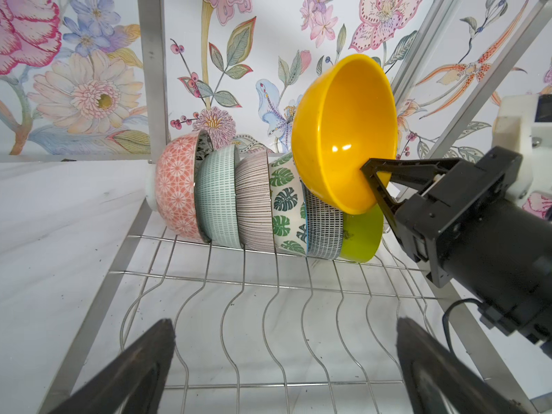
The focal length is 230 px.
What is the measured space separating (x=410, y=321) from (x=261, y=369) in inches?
7.48

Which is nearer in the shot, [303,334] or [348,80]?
[348,80]

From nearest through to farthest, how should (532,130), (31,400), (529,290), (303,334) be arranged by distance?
1. (529,290)
2. (532,130)
3. (31,400)
4. (303,334)

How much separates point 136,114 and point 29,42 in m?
0.134

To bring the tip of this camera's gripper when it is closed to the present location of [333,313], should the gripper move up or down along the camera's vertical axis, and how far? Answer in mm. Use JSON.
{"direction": "down", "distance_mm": 76}

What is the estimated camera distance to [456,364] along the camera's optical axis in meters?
0.067

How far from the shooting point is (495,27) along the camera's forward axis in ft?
1.450

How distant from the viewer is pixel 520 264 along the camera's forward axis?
11.6 centimetres

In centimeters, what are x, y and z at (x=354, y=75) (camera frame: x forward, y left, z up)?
(18.0, -6.2, 9.8)

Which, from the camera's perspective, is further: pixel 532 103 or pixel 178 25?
pixel 178 25

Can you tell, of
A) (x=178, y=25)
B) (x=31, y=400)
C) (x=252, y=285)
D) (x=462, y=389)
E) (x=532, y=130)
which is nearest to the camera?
(x=462, y=389)

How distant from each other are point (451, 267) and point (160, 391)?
0.543 ft

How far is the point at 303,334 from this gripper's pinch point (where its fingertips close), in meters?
0.190

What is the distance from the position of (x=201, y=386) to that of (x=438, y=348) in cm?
20.4

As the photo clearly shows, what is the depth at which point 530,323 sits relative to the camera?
11.3 cm

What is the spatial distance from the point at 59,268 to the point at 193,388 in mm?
179

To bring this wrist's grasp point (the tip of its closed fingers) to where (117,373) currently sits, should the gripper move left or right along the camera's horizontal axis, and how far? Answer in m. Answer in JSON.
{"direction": "left", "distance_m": 0.049}

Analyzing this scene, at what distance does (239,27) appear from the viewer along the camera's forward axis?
1.294 feet

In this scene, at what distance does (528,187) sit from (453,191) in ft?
0.208

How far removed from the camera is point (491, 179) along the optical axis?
0.120 meters

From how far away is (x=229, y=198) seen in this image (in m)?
0.221

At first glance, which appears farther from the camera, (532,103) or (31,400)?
(31,400)

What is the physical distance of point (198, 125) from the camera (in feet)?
1.533

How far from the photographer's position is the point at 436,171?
0.166 m

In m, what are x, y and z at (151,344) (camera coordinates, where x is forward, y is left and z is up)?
(0.083, 0.043, -0.044)

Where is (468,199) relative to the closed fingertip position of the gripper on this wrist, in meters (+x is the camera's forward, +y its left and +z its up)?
(0.027, -0.101, 0.053)

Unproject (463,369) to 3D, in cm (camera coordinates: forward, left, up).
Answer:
(6.6, -5.4, -4.4)
